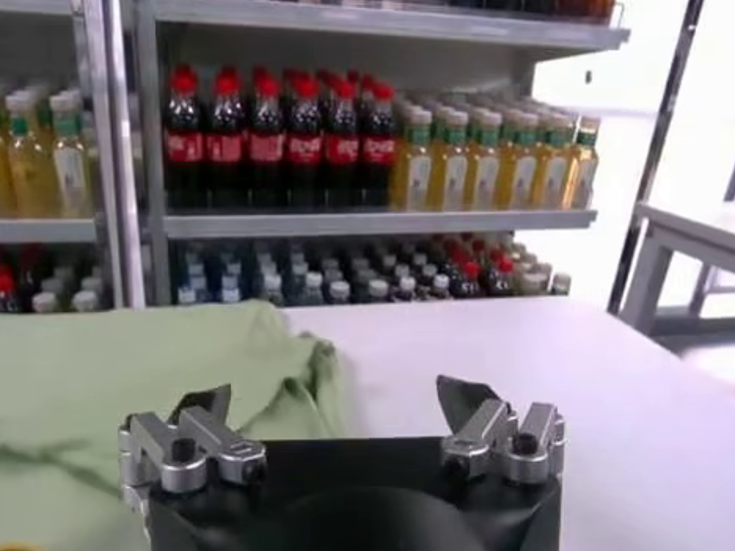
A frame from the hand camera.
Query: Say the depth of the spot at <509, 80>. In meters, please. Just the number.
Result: 1.379
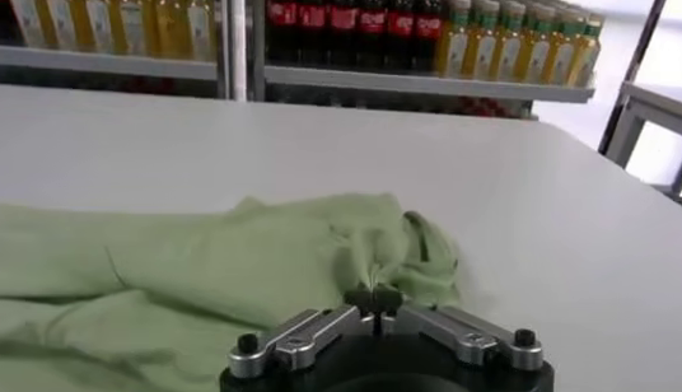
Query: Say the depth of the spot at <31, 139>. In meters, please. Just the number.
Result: 0.384
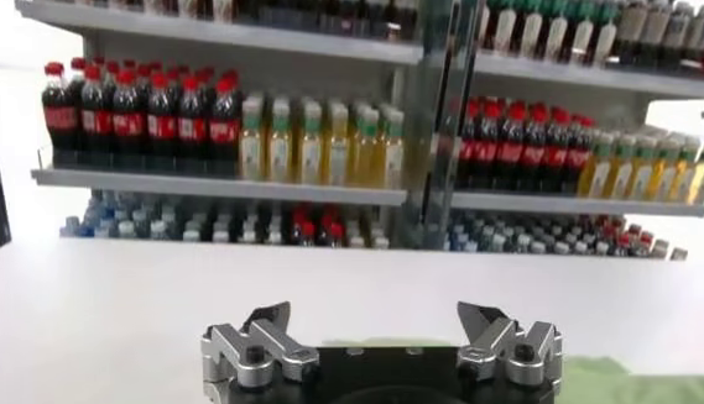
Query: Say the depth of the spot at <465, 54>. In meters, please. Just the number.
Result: 0.890
